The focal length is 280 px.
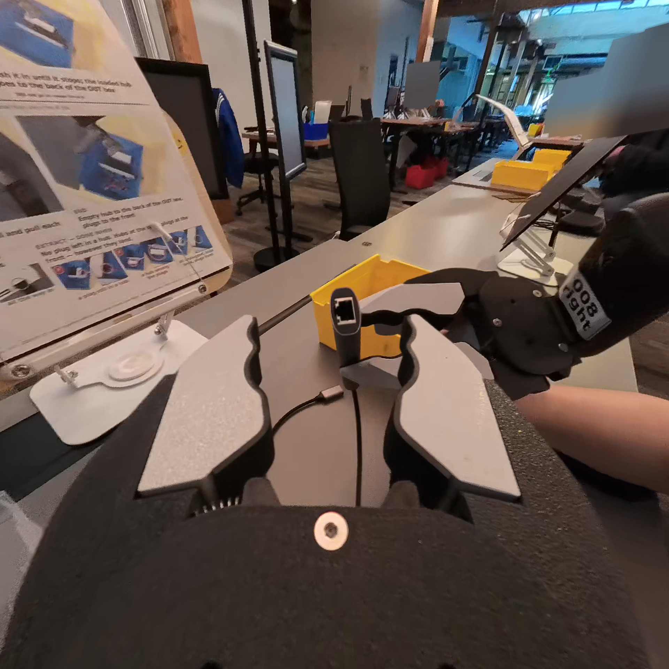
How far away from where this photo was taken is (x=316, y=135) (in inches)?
83.76

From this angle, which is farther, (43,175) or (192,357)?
(43,175)

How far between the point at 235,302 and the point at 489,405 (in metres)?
0.591

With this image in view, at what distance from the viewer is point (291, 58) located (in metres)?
0.828

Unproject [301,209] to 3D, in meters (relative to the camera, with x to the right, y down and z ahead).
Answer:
(-0.398, -1.530, 3.429)

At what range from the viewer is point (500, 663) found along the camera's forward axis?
0.121ft

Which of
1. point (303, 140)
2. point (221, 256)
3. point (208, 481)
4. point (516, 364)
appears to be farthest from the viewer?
point (303, 140)

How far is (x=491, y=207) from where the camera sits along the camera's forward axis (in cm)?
135.5

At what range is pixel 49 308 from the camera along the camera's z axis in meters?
0.277

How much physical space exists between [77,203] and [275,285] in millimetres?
397

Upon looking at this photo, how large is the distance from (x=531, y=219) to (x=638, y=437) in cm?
53.1

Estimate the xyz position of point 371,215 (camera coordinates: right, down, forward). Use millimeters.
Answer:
(198, -635, 1497)

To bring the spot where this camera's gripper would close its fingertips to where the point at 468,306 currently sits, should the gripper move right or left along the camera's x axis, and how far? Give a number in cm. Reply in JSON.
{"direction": "right", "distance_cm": 9.4}

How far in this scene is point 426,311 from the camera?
0.616 feet

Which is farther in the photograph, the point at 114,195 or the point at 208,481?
the point at 114,195

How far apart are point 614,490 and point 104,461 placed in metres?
0.484

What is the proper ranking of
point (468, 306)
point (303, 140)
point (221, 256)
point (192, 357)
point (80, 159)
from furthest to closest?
1. point (303, 140)
2. point (221, 256)
3. point (80, 159)
4. point (468, 306)
5. point (192, 357)

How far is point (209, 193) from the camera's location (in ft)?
2.833

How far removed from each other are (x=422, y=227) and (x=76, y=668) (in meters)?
1.222

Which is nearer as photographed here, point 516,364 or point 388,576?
point 388,576

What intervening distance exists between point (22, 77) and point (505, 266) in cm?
100.6

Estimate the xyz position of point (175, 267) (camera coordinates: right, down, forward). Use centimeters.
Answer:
(-20.5, -8.7, 36.2)

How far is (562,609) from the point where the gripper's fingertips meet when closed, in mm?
119

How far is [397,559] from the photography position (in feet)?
0.151

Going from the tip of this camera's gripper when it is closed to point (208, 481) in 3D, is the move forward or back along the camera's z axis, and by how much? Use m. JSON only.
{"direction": "back", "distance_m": 0.084}

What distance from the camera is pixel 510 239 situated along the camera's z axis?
67.8 centimetres

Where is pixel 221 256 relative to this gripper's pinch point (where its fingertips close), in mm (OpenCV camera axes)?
(-162, -103, 260)
